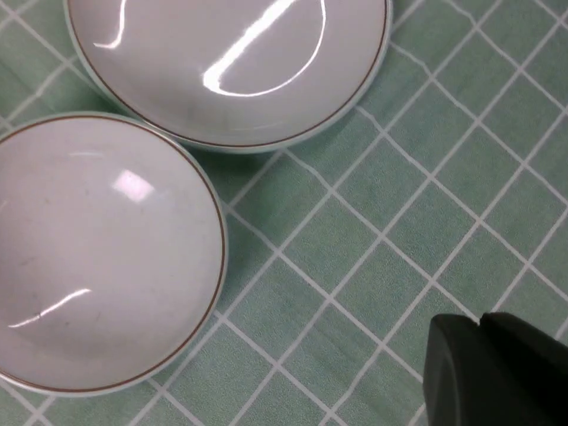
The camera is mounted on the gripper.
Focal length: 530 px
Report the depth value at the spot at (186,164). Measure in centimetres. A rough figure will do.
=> Depth: 27 centimetres.
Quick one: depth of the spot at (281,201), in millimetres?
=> About 305 millimetres from the camera.
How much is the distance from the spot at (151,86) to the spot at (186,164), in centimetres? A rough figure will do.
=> About 5 centimetres.
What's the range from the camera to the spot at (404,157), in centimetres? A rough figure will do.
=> Looks like 32 centimetres.
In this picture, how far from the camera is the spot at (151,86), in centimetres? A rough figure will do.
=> I'd estimate 29 centimetres.
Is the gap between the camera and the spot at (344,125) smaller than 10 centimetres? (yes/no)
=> no
